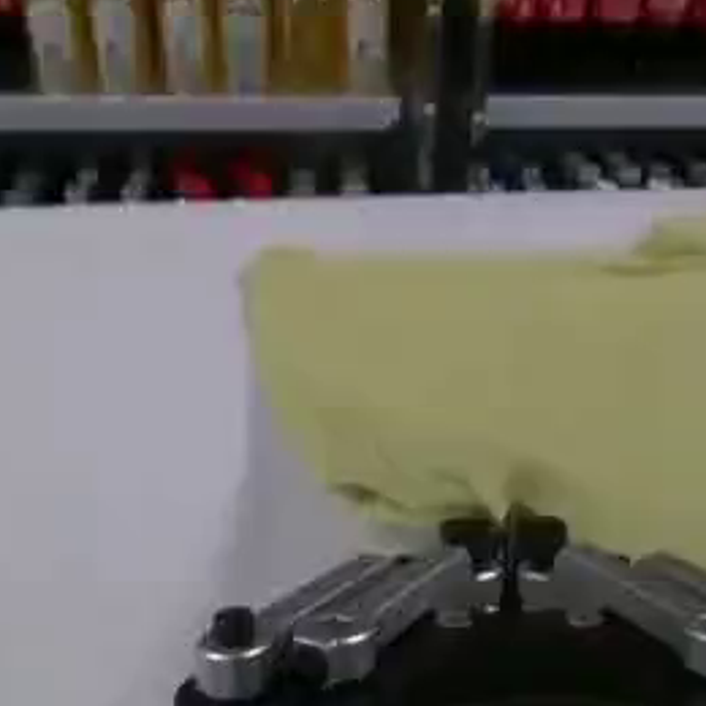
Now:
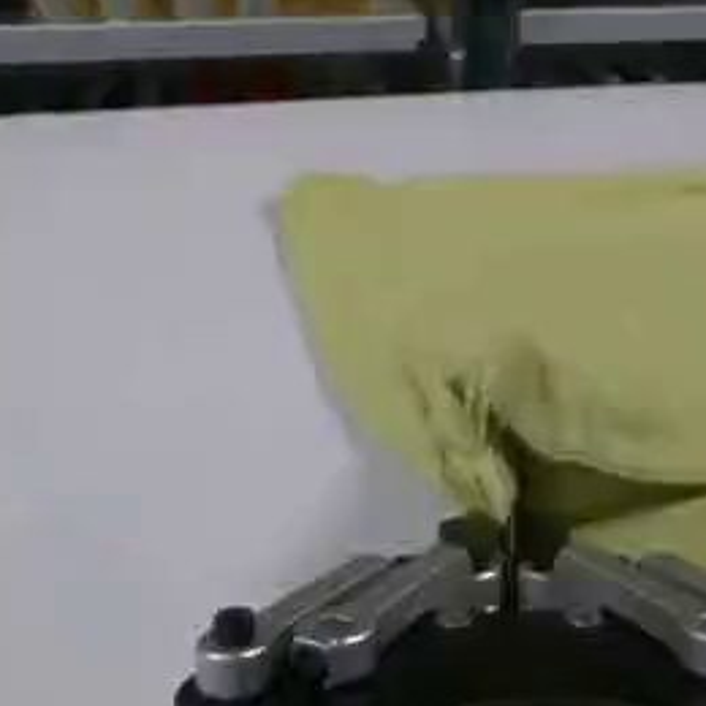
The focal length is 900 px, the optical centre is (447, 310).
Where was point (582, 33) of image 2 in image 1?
[544, 119]
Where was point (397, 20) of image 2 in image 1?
[374, 102]
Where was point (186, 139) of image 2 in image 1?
[176, 234]
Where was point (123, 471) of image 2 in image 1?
[120, 527]
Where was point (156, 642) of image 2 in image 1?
[142, 657]
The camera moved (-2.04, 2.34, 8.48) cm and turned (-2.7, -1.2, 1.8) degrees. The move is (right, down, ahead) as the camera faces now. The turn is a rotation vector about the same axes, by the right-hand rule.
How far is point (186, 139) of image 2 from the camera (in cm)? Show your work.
Match in image 1: (176, 234)
Lens distortion: small
Corrected for the turn = (176, 234) rotated by (2.7, 1.2, -1.8) degrees = (192, 200)
Parallax in y = 200 − 139 = 61 px
Pixels from centre = 200 − 310 = -110 px
Depth = (focal length × move down − pixels from centre × move ahead) ÷ parallax = (900 × 2.34 − (-110) × 8.48) ÷ 61 = (2106 − (-932.8)) ÷ 61 = 3038.8 ÷ 61 = 49.8 cm
